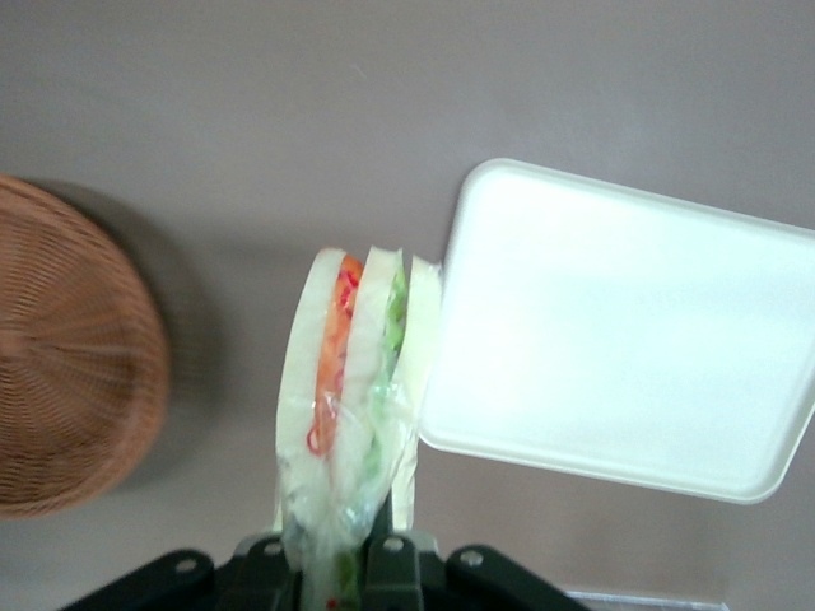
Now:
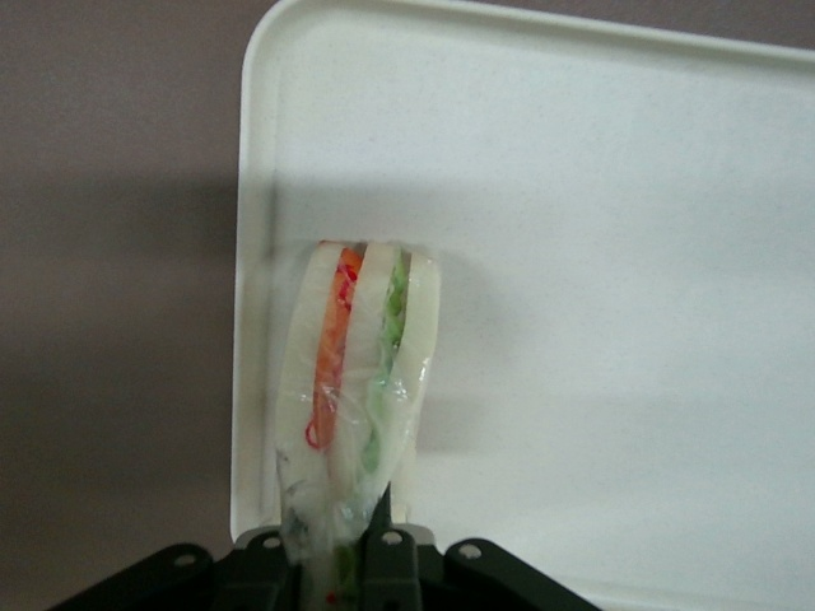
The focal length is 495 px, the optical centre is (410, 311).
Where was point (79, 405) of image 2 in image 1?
hidden
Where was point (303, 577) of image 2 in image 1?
on the gripper
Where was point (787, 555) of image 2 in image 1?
[689, 442]
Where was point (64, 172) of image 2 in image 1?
[358, 225]
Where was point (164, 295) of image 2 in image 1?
hidden
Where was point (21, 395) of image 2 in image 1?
hidden
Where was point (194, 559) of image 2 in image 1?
on the gripper
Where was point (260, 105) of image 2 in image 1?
[462, 203]
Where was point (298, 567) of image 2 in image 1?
on the gripper
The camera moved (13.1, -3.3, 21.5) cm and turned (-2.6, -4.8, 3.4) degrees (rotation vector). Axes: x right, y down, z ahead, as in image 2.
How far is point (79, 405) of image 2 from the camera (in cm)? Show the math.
In image 1: hidden, so can't triangulate
Estimated depth ≈ 23.8 cm
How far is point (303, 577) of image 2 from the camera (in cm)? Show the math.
In image 1: it moves with the camera, so can't triangulate
Estimated depth ≈ 12.1 cm
